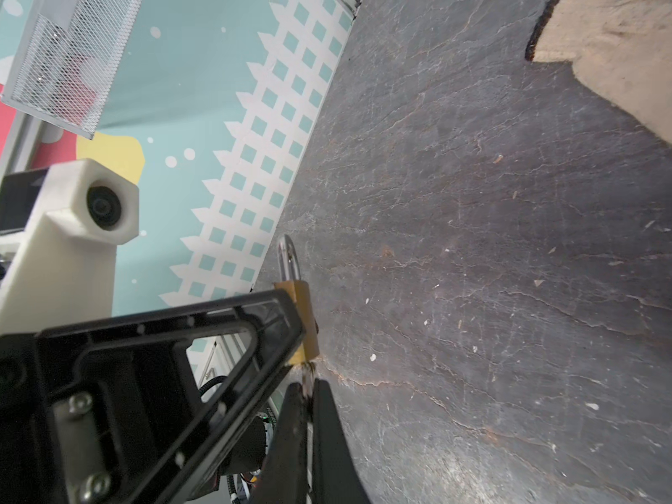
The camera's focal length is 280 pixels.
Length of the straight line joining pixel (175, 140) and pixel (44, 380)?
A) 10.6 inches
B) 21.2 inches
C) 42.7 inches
B)
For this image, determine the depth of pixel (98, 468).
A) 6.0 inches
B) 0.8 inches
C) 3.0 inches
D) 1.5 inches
C)
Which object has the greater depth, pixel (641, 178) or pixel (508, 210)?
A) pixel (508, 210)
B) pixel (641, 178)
A)
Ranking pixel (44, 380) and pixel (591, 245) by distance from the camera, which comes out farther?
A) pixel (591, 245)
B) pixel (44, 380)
A)
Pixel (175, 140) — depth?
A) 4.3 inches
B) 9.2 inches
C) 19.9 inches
C)
